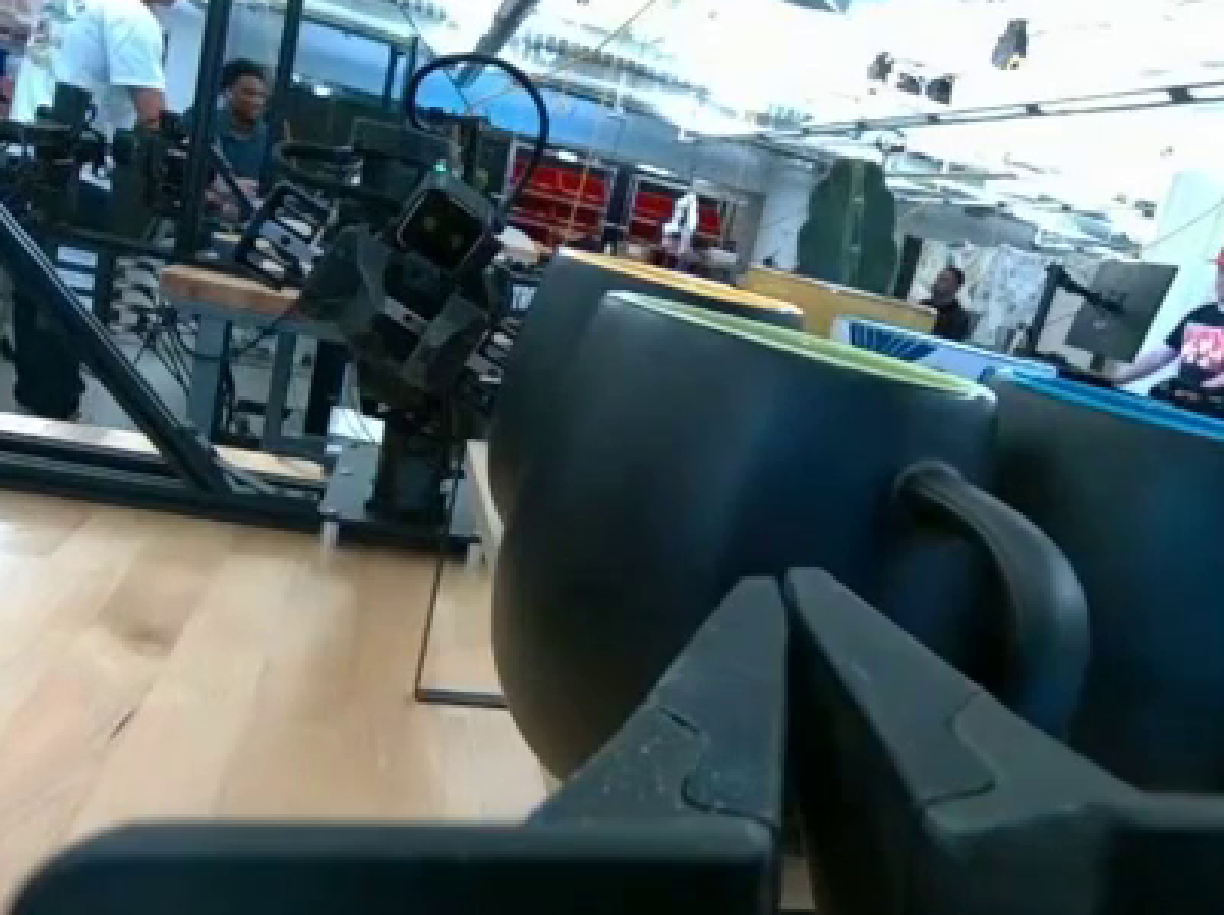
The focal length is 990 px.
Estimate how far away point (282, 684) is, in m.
0.51
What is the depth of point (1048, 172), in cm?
527.3
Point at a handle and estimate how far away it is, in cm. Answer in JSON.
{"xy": [1042, 593], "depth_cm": 13.1}
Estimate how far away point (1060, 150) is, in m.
5.21
